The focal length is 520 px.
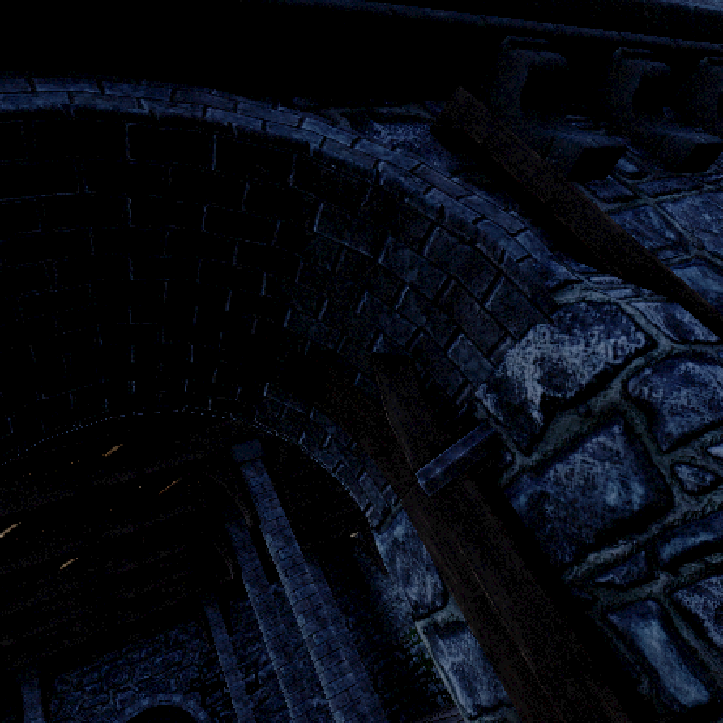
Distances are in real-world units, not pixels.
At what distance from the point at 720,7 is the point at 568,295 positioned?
4.95m

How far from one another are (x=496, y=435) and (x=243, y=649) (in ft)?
57.9

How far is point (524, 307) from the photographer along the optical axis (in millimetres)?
2020

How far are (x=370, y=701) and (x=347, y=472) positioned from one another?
553 inches

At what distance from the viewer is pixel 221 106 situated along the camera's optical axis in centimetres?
211

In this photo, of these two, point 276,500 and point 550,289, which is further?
point 276,500

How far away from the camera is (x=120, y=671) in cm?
1536

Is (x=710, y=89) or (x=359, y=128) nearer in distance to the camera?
(x=359, y=128)

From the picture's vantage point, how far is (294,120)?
2206mm

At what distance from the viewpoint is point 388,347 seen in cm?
266

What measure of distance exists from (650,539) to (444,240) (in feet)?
4.21

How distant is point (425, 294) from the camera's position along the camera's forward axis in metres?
2.36

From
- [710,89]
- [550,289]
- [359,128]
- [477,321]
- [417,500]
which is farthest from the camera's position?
[710,89]

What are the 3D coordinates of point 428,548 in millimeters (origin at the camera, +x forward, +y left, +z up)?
(2904, -353, -1019)

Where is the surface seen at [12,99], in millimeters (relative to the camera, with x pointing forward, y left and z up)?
(1730, 1253, 937)

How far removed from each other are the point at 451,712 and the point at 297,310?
48.5 feet

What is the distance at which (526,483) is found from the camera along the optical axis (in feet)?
7.28

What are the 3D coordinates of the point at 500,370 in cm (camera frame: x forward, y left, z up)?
(220, -56, -3)

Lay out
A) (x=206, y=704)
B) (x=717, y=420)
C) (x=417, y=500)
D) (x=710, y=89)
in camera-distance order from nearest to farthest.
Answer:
(x=717, y=420)
(x=417, y=500)
(x=710, y=89)
(x=206, y=704)

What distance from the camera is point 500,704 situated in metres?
2.69

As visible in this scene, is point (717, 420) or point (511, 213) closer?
point (717, 420)

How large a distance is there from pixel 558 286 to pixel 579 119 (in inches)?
83.2

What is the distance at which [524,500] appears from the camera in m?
2.25
